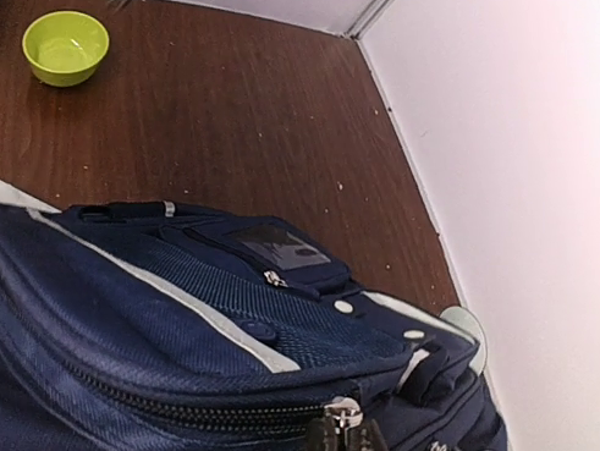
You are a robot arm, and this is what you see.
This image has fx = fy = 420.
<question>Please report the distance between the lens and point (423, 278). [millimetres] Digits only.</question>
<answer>632</answer>
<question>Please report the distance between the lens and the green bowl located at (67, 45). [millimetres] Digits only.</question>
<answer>466</answer>
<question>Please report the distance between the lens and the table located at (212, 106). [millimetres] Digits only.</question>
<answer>566</answer>
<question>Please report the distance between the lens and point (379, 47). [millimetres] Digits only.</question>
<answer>817</answer>
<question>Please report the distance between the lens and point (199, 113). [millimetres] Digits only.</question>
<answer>551</answer>
